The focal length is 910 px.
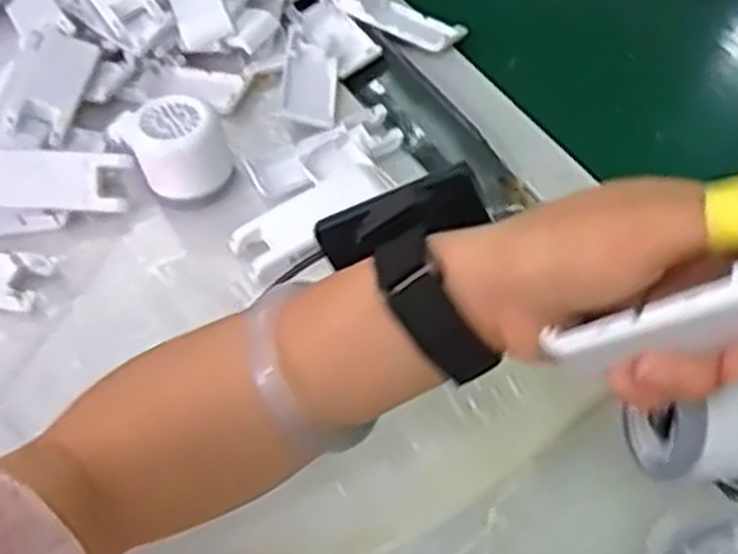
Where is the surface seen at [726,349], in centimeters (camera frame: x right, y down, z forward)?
(12.8, 2.6, 31.2)

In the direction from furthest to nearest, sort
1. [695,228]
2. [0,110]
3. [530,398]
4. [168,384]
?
[0,110] > [530,398] > [168,384] > [695,228]

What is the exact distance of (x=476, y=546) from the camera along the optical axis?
0.44 m

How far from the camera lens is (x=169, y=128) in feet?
1.99

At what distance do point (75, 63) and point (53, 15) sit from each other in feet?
0.23

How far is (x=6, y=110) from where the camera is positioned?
0.67m

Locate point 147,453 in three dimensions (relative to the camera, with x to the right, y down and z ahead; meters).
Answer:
(-0.090, 0.073, 0.379)

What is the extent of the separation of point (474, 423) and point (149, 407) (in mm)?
172

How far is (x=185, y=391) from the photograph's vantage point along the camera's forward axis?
0.37 metres

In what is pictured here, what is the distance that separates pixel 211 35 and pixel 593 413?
0.41m

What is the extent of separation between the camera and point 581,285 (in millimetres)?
310

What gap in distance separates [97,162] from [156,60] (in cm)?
13.0

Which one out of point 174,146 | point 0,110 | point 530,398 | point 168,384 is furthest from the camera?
point 0,110

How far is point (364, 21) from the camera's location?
72.1 centimetres

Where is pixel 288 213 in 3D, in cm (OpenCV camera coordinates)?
(-5.1, -4.1, 59.4)

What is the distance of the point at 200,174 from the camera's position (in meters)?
0.61

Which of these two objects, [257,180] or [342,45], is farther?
[342,45]

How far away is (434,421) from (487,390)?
3.3 centimetres

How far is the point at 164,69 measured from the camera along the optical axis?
71.4 cm

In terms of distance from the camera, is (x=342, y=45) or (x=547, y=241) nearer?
(x=547, y=241)

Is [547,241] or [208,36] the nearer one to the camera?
[547,241]

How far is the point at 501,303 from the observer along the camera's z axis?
32.6 cm

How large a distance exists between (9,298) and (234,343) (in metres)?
0.26
